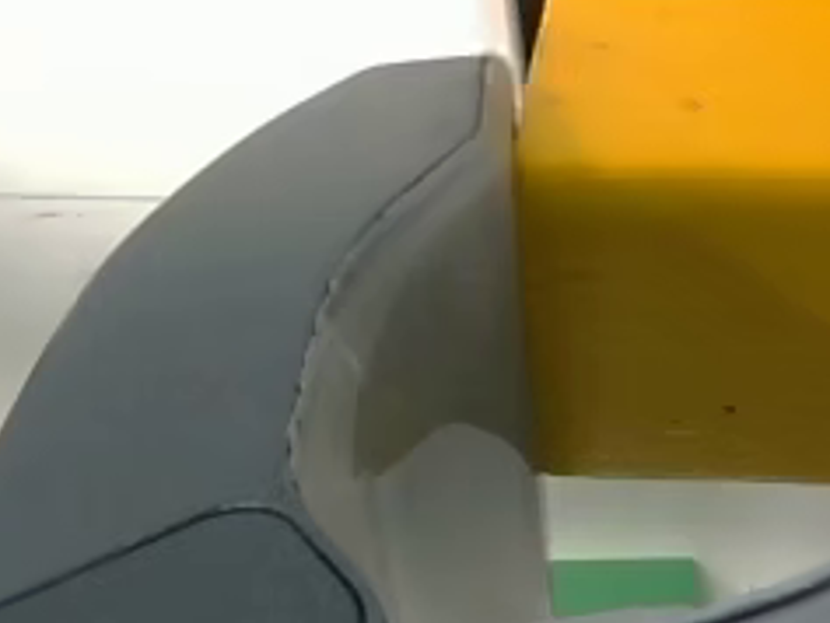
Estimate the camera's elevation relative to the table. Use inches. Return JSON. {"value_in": 8.3}
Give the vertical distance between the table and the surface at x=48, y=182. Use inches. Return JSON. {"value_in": 0.0}
